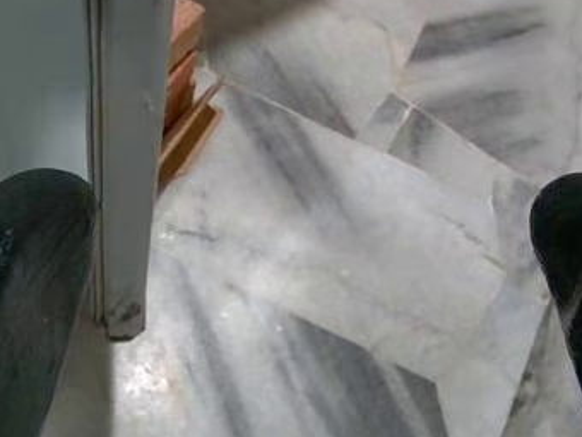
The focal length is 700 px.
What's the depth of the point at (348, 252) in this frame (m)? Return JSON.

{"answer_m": 0.998}

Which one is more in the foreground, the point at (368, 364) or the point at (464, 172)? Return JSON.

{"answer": "point at (368, 364)"}

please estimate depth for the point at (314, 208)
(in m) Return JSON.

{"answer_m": 1.022}

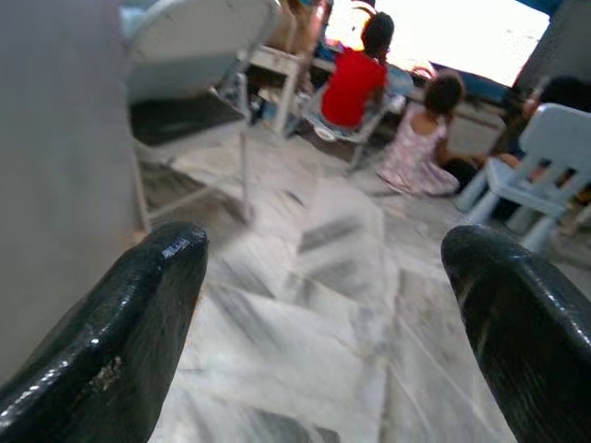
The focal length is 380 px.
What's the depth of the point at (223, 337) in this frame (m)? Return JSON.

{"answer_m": 0.990}

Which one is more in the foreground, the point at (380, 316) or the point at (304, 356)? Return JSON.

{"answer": "point at (304, 356)"}

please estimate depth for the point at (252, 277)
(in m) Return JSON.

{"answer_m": 1.172}

